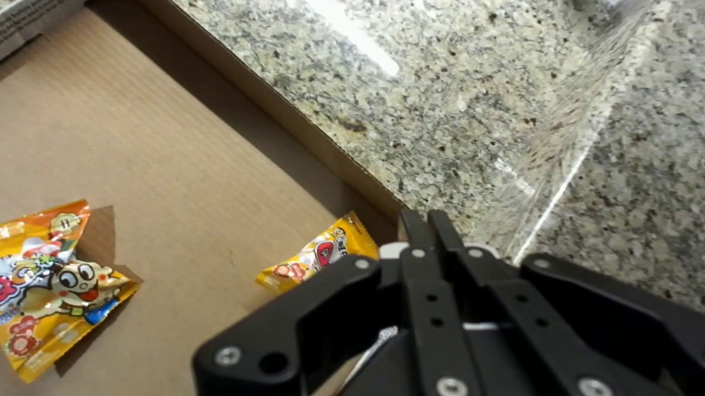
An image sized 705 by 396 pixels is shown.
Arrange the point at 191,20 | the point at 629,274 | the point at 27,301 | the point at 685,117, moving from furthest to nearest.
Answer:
1. the point at 685,117
2. the point at 191,20
3. the point at 629,274
4. the point at 27,301

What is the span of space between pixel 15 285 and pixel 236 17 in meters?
0.292

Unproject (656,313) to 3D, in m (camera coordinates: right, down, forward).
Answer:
(0.074, 0.028, 0.099)

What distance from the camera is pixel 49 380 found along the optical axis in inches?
11.75

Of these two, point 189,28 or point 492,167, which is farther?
point 492,167

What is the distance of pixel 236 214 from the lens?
0.360 metres

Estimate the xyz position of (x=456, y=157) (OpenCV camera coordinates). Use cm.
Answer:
(11.1, -4.6, 44.0)

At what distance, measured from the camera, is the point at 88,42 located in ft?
1.163

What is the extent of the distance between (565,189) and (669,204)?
10.8 cm

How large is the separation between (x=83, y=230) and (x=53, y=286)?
0.043 metres

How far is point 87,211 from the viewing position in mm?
305

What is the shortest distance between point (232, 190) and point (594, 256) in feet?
1.003

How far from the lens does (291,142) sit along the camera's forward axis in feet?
1.271

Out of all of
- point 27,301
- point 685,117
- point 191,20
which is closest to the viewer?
point 27,301

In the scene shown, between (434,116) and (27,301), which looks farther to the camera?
(434,116)

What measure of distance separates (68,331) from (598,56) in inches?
23.20

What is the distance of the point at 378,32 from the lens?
443mm

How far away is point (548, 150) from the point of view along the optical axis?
1.333 feet

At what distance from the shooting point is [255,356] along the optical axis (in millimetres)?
85

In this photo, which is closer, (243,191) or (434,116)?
(243,191)

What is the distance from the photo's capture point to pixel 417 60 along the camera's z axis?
1.478 ft

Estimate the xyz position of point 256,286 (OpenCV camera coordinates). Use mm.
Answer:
(-85, 77, 352)

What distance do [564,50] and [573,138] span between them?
210 millimetres
